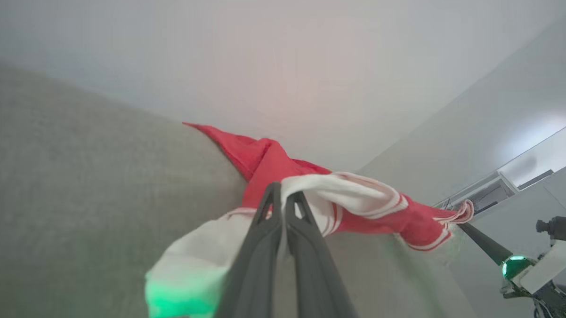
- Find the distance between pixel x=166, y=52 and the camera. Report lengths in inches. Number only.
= 13.4
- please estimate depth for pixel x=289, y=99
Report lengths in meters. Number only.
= 0.465
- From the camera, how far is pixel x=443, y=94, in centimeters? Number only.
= 58.2
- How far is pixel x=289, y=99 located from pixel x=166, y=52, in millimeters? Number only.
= 228
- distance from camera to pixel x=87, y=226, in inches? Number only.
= 5.9
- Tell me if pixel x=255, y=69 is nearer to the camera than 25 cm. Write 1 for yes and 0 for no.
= 0
